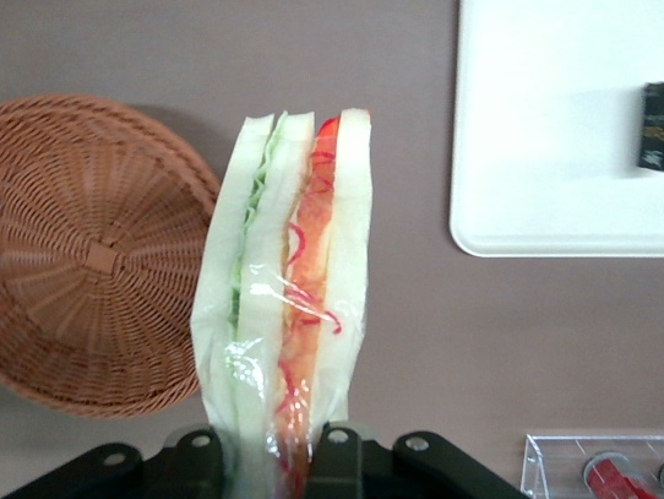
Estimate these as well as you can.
Q1. distance camera the spot at (632, 302)
(Unit: inches) Round it. Leave out the unit.
A1. 18

Q2. Is the spot at (37, 340) located more distant from the camera compared to the spot at (342, 385)? Answer yes or no.
A2. yes

Q3. Is the spot at (339, 455) further away from the camera than the spot at (104, 423)? Answer yes or no.
A3. no

Q4. The spot at (7, 285) and the spot at (55, 481): which of them is farther from the lens?
A4. spot at (7, 285)

